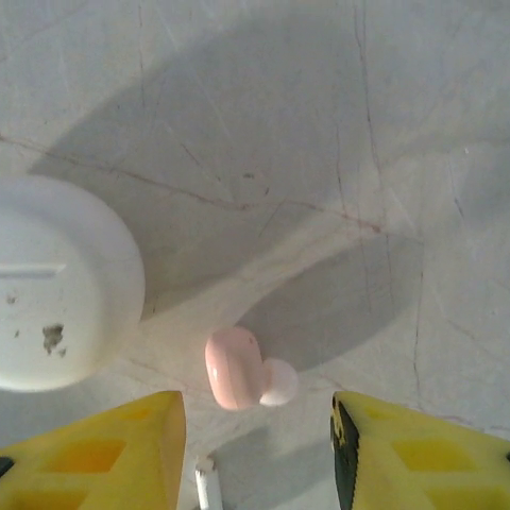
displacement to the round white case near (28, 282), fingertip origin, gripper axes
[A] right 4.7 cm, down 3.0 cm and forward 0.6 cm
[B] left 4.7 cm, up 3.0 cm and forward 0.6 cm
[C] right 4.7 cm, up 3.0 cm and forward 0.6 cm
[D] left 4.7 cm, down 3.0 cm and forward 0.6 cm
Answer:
[B]
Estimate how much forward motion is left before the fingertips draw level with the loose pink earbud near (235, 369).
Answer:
1.9 cm
